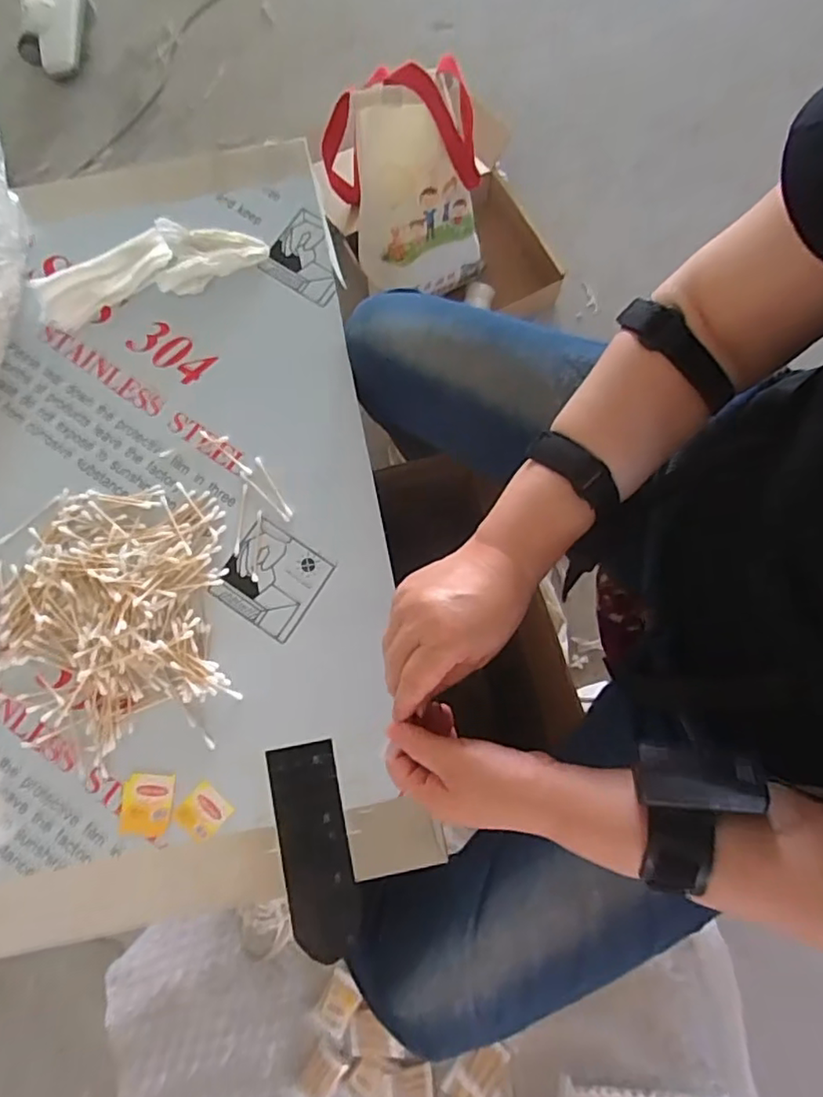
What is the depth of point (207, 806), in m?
0.548
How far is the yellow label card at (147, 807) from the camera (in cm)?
54.9
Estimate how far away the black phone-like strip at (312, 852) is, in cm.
53.7
